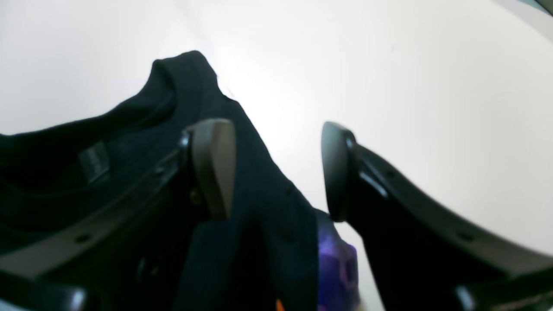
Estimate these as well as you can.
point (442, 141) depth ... 0.222 meters.
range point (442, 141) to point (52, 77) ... 0.374 meters.
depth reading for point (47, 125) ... 0.201 meters.
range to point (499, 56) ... 0.274 meters.
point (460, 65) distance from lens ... 0.263 meters.
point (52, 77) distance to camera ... 0.221 meters.
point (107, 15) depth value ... 0.259 meters.
